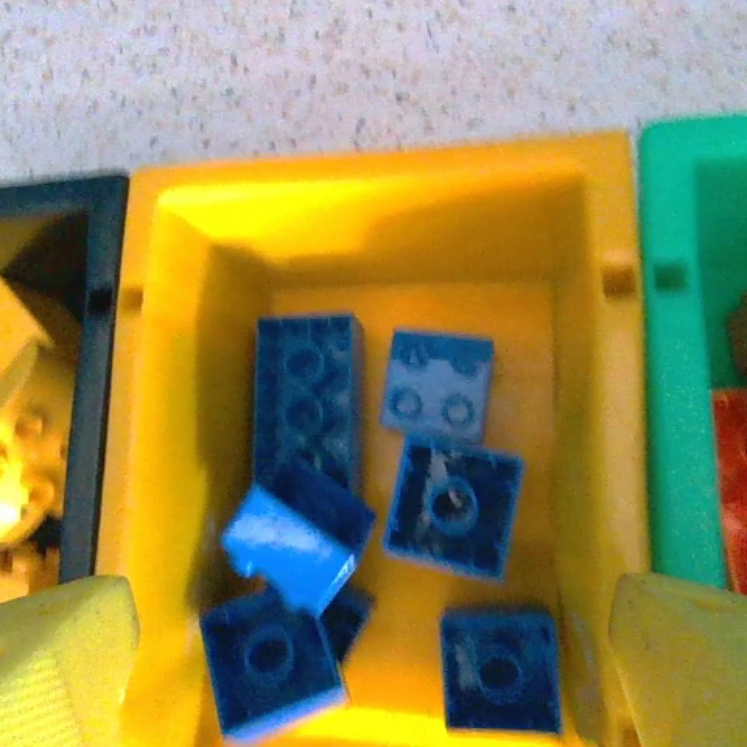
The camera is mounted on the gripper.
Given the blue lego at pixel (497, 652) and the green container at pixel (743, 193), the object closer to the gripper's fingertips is the blue lego.
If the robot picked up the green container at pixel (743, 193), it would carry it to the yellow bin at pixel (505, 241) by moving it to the left in the frame.
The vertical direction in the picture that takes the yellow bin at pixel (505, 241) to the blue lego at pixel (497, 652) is down.
